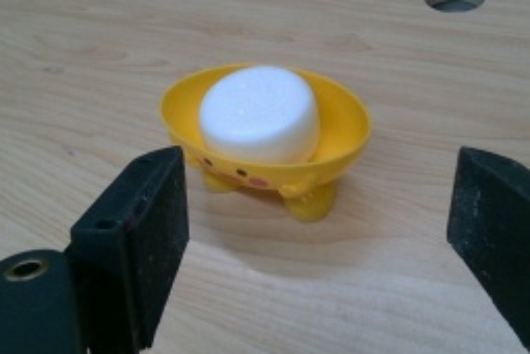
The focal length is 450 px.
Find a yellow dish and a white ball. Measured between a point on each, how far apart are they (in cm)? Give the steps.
Yellow dish: pixel (306, 180), depth ~ 22.3 cm
White ball: pixel (258, 115), depth ~ 23.4 cm
Offset across the image ~ 4.1 cm
Depth offset = 23.4 - 22.3 = 1.1 cm
Straight-line distance = sqrt(offset across the image**2 + depth offset**2) = sqrt(4.1**2 + 1.1**2) = 4.2 cm
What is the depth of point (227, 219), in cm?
27.1
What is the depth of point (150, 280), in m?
0.08
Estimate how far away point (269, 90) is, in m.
0.25
